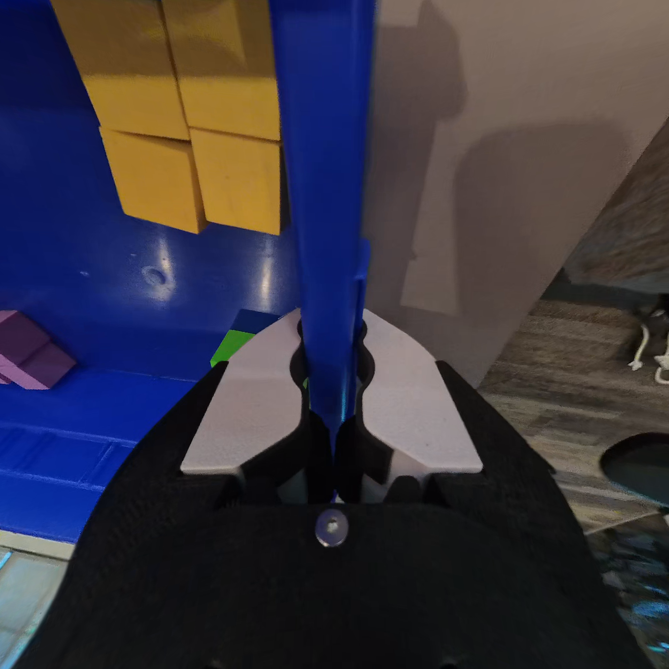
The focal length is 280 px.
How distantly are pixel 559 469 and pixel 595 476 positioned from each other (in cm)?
21.6

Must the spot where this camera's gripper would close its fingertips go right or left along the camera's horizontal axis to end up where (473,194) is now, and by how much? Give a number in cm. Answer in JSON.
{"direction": "right", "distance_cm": 5.0}

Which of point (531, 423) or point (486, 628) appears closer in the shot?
point (486, 628)

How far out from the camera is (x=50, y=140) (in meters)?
0.106

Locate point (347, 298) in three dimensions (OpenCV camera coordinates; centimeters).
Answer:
(0.4, -1.0, 8.0)

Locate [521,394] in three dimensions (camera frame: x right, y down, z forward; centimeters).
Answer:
(83.1, 26.9, 125.0)

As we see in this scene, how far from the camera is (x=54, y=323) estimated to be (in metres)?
0.176

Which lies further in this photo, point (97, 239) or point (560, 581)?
point (97, 239)

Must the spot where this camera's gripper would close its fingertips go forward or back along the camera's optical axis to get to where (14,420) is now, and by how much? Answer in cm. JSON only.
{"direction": "forward", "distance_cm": 3.2}

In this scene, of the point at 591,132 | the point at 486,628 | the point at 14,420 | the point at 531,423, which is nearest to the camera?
the point at 486,628

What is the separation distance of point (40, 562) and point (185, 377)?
6160 millimetres

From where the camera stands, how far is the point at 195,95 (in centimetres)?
7.1

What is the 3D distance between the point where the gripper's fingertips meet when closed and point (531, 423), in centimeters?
164.0

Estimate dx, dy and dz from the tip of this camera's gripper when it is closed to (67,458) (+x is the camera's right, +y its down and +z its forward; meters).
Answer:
(-0.153, 0.081, 0.018)

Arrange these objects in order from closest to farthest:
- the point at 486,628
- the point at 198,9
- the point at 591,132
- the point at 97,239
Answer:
the point at 486,628
the point at 198,9
the point at 591,132
the point at 97,239

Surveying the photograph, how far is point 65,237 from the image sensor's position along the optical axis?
0.439 feet

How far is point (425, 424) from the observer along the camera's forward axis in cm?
7.2

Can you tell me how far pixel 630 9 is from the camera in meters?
0.068

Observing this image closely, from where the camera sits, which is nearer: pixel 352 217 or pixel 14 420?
pixel 352 217

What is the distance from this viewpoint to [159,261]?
137 mm

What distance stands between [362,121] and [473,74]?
0.176 feet

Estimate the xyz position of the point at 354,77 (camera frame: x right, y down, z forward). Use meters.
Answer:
(0.003, -0.045, 0.049)

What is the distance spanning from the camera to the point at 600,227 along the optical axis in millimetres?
153

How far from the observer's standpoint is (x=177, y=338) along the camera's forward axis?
0.173 meters

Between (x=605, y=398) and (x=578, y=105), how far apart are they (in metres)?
1.576

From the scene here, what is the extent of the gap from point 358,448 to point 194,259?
0.115 metres

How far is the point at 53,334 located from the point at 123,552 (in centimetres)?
20.3
